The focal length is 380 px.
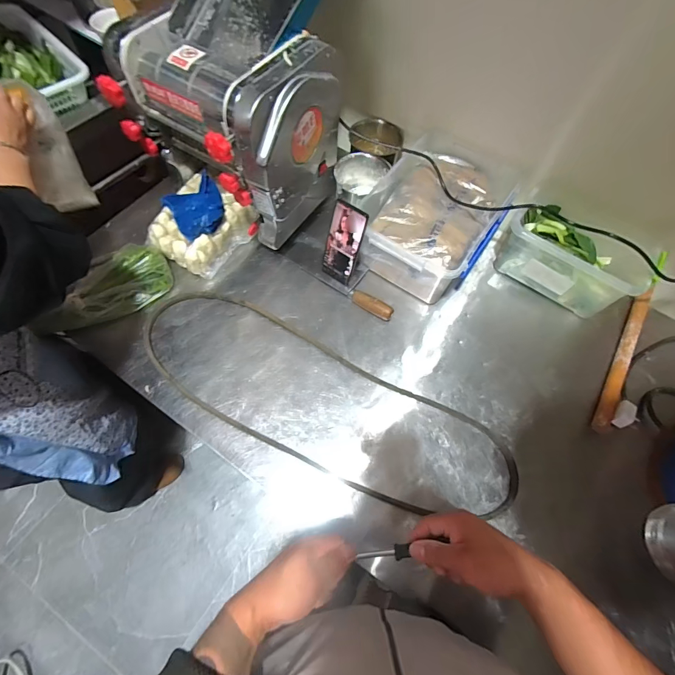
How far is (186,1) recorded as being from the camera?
638 millimetres

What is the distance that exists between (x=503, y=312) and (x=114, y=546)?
54.61 inches

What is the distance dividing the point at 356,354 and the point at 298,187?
14.62 inches

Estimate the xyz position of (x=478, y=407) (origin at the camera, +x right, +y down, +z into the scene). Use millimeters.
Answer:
(268, 134, 719)

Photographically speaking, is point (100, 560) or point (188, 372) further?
point (100, 560)

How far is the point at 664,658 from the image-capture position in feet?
1.858

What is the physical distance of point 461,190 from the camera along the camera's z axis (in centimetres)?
84.9

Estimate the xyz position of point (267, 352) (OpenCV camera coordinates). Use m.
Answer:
(-0.140, 0.030, 0.750)

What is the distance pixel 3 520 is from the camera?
125.1 cm

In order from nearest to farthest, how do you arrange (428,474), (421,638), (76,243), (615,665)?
(615,665) < (421,638) < (76,243) < (428,474)

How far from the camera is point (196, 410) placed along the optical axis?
689 millimetres

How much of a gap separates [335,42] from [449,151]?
35.9cm

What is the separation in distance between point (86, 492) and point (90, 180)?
820mm

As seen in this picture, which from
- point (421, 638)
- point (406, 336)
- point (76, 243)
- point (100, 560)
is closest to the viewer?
point (421, 638)

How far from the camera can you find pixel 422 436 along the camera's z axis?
2.255 feet

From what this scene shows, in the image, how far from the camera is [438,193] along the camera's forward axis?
0.839m

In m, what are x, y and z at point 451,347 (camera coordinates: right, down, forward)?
(0.233, 0.020, 0.770)

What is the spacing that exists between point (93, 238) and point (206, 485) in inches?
34.91

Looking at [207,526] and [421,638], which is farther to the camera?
[207,526]

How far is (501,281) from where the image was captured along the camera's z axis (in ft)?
2.765

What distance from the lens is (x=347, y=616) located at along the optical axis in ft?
1.431

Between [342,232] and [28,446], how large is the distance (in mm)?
661
